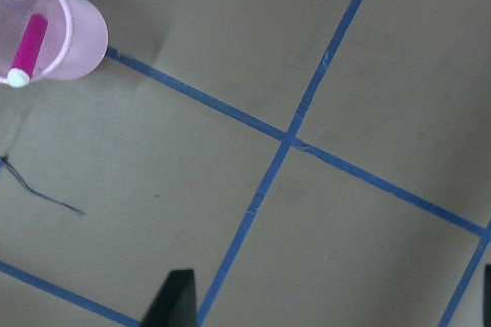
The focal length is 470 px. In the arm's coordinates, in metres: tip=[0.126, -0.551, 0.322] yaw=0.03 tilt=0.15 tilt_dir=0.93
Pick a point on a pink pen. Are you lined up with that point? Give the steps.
Pink pen: pixel (19, 75)
Where the gripper would land: (285, 166)
Error right in the image ≈ -0.208 m
Error up in the image ≈ 0.088 m
Image right, in the arm's axes = (cos(yaw), sin(yaw)) = (cos(0.03), sin(0.03)) = (1.000, 0.030)
Image up, in the arm's axes = (-sin(yaw), cos(yaw)) = (-0.030, 1.000)
Move = error right × image right + error up × image up = -0.208 × (1.000, 0.030) + 0.088 × (-0.030, 1.000) = (-0.211, 0.082) m
Goal = tip + move = (0.126, -0.551) + (-0.211, 0.082) = (-0.085, -0.469) m
Length of the move = √((-0.211)² + 0.082²) = 0.226 m
Lined up (within 0.02 m)? 0.226 ≥ 0.02, so no
